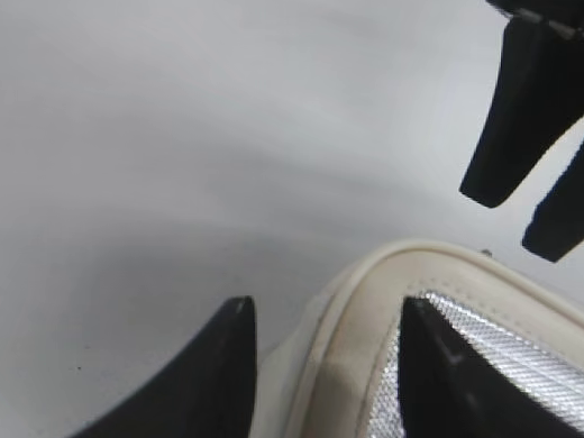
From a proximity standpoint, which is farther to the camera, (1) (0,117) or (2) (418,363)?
(1) (0,117)

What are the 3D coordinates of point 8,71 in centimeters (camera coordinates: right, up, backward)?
(-15.2, 7.9, -30.2)

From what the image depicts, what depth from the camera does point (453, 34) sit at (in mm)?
353

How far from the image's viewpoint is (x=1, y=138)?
11.37 inches

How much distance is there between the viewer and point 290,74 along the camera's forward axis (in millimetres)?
326

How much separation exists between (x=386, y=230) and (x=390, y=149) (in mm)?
50

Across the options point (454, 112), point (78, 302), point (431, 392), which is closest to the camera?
point (431, 392)

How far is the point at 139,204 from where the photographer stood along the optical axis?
28.8 cm

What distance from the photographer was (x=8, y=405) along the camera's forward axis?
0.823 feet

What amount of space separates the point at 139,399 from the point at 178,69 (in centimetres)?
26.4

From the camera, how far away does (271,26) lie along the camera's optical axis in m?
0.335

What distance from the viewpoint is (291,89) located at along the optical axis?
323 mm

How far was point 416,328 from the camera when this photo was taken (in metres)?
0.103

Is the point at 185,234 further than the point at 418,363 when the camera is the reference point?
Yes

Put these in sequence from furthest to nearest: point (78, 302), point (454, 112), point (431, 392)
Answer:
point (454, 112) → point (78, 302) → point (431, 392)

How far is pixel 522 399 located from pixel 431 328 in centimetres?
2.2

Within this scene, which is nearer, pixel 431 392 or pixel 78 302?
pixel 431 392

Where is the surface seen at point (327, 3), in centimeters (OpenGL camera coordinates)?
(2.3, 13.8, -34.7)

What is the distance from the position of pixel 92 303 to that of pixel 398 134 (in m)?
0.188

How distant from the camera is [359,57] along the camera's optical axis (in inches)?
13.26

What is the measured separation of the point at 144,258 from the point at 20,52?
5.37 inches

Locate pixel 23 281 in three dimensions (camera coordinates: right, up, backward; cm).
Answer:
(-12.5, -2.9, -26.8)

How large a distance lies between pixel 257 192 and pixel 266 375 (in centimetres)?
9.4
